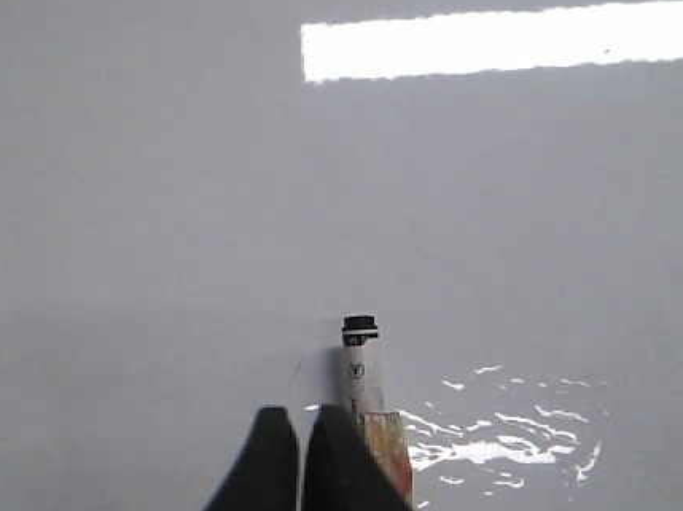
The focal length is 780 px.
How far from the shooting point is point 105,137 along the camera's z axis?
35.6 centimetres

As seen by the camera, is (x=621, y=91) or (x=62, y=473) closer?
(x=62, y=473)

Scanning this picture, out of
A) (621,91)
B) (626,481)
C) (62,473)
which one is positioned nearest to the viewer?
(62,473)

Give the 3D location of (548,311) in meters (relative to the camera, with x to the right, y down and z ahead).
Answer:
(0.093, 0.025, 0.360)

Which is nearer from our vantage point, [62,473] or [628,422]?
[62,473]

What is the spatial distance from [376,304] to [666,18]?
20.1 cm

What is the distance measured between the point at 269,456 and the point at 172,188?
0.272m

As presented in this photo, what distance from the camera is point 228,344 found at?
34.5cm

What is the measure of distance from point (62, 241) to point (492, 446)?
0.688 feet

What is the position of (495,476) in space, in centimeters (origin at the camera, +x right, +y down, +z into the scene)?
(6.6, 9.5, 34.5)

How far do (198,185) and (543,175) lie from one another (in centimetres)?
16.0

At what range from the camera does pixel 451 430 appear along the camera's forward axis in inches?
13.64

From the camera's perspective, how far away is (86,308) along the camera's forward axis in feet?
1.121

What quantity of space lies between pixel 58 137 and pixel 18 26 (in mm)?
58

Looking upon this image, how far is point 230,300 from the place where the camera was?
0.348 m

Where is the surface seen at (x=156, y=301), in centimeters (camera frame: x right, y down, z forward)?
(-8.2, 2.1, 34.5)

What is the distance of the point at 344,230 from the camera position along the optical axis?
1.176 feet

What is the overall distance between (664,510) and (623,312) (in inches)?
3.36

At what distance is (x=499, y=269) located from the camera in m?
0.362

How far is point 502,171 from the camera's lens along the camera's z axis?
0.370 meters

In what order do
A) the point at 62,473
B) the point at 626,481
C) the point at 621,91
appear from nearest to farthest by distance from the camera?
the point at 62,473
the point at 626,481
the point at 621,91

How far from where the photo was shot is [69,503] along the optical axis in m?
0.327

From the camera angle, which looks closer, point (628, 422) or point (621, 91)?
point (628, 422)
